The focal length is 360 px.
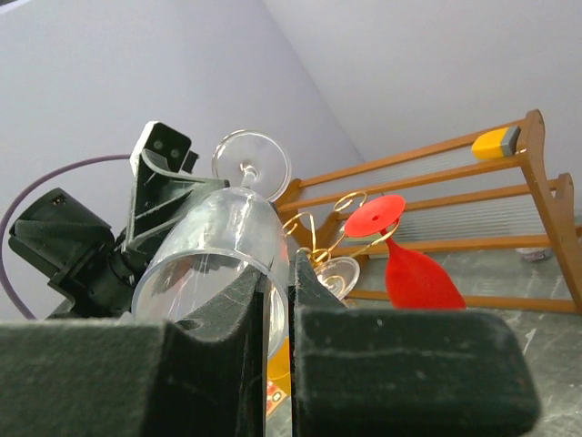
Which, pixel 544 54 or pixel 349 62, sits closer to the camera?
pixel 544 54

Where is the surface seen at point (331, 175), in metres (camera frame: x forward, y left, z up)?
(0.740, -0.069, 0.084)

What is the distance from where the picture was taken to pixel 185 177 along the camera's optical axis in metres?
0.280

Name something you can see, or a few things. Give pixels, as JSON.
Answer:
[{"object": "red glass", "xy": [414, 273]}, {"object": "gold wire wine glass rack", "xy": [318, 238]}]

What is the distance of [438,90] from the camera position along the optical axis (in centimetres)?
73.6

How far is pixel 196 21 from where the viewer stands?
801 mm

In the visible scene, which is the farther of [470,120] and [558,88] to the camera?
[470,120]

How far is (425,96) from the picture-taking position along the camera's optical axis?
0.767 meters

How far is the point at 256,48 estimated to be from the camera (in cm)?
87.6

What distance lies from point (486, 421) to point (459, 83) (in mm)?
783

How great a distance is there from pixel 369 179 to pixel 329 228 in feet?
0.789

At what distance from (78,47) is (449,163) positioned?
2.344 feet

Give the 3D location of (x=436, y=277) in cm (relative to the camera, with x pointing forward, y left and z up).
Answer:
(42.1, -16.4, -7.2)

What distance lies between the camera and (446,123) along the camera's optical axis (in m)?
0.776

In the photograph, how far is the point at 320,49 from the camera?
2.848ft

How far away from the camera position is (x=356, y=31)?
0.769 metres

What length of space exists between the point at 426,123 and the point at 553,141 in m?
0.251

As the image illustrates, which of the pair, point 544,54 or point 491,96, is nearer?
point 544,54
